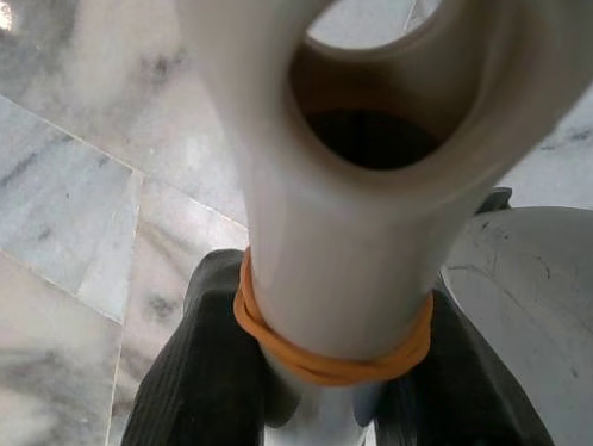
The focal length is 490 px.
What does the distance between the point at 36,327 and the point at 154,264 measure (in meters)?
0.23

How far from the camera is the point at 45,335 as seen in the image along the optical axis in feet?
2.38

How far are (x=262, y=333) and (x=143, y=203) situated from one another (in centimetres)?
64.7

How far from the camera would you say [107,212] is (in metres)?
0.68

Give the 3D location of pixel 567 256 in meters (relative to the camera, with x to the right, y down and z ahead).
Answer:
(0.095, 0.012, 0.172)

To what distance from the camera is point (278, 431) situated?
76 millimetres

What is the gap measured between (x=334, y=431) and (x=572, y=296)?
4.35 inches

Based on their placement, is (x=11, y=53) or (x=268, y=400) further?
(x=11, y=53)

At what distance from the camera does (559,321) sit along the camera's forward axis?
146 millimetres

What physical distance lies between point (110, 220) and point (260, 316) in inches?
26.57

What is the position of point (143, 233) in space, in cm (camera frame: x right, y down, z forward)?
(-21.7, 1.4, 67.6)

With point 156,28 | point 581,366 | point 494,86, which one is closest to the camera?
point 494,86

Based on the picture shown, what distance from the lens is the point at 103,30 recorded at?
2.141 ft

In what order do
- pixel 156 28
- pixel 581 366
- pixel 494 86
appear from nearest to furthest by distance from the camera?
pixel 494 86 → pixel 581 366 → pixel 156 28

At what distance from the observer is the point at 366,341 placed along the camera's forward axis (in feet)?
0.19

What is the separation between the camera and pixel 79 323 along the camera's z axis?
71.3 centimetres

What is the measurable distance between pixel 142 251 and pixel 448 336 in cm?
65.6

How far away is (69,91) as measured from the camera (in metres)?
0.67

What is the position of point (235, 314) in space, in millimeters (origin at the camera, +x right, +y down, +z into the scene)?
(-8, 12, 65)

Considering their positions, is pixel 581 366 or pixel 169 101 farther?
pixel 169 101

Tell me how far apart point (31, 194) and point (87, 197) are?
0.09m

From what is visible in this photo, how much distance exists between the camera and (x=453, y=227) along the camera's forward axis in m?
0.06
